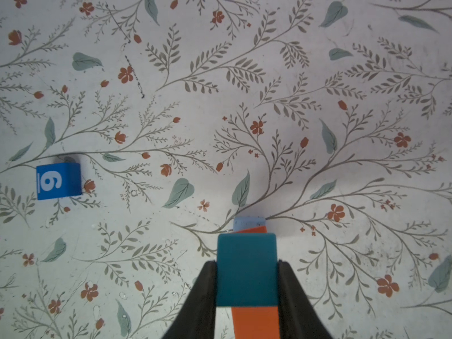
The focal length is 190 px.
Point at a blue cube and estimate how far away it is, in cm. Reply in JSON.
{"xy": [58, 177], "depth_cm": 17.3}
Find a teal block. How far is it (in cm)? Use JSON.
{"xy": [246, 252], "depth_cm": 8.8}
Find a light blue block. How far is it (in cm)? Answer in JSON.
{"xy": [242, 223], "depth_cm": 16.6}
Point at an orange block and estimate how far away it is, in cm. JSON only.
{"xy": [256, 321], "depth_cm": 11.5}
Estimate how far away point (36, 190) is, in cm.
18.8
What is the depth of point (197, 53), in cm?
19.2
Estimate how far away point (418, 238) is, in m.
0.174
